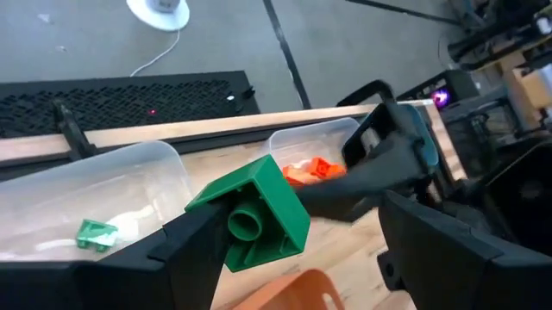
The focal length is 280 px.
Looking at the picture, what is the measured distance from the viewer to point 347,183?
0.143m

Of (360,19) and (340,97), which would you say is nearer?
(340,97)

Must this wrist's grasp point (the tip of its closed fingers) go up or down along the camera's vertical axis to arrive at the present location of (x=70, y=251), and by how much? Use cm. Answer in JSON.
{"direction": "down", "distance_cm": 7.6}

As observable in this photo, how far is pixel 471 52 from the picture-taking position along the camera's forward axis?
3727 mm

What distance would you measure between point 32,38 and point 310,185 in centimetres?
145.7

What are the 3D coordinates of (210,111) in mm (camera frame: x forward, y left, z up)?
(721, 177, 121)

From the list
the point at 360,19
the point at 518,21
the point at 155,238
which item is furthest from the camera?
the point at 518,21

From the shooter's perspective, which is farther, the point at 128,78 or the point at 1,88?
the point at 128,78

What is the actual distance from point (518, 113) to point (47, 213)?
2089 millimetres

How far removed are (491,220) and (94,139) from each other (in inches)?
14.57

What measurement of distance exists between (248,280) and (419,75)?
123.18 inches

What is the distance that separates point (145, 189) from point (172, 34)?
4.431ft

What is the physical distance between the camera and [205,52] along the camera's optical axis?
1515 mm

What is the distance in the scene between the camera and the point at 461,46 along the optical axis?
3.627 metres

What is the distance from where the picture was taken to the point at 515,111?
1602 millimetres

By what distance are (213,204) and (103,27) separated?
5.000 feet

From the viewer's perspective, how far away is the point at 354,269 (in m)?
0.481

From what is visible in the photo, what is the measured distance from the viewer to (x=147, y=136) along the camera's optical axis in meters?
0.349

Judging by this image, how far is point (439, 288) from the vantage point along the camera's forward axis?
0.238ft

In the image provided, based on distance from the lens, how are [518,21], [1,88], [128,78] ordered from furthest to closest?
[518,21], [128,78], [1,88]

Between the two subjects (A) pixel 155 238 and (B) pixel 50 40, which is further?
(B) pixel 50 40

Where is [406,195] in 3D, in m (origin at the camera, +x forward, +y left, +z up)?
(0.163, -0.075, -0.022)

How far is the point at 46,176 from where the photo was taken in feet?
0.899

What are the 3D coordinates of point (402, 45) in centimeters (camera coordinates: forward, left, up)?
(289.5, -129.2, 118.1)

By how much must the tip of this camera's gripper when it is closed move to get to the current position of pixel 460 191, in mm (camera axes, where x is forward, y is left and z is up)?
(44, -91, 0)

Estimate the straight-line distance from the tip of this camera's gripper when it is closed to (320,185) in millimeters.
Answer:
31

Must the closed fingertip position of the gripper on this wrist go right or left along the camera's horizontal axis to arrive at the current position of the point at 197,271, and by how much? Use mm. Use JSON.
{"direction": "left", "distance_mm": 32}
